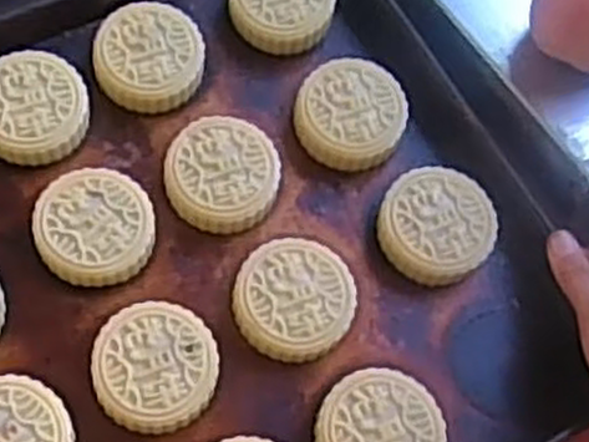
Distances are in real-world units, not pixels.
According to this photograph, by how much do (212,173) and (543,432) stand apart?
25.0 centimetres

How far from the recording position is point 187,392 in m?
0.534

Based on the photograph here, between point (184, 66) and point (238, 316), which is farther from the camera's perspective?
point (184, 66)

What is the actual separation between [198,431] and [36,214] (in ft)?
0.528

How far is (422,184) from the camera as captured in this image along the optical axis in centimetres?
60.3

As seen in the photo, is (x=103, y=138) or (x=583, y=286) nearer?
(x=583, y=286)

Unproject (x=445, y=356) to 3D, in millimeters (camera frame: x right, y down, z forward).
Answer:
(91, 83, 587)

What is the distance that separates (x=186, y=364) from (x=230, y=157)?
135 millimetres

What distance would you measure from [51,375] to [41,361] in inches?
0.40

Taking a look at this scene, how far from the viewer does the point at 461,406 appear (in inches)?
22.60

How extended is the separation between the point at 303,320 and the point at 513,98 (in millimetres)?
202

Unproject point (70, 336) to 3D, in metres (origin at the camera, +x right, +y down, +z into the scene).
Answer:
(-0.133, 0.069, 0.564)

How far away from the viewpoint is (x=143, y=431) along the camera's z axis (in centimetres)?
52.6

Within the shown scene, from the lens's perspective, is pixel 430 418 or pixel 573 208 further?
pixel 573 208

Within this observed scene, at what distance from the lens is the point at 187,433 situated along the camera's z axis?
1.788 ft

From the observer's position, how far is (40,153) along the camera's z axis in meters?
0.594

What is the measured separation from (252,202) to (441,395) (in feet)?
0.534

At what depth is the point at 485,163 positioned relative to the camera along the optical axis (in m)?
0.625

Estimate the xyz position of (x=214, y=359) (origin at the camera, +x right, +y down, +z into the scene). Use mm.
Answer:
(-46, 79, 546)

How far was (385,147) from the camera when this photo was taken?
62.1 centimetres

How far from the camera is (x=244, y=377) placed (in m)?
0.560
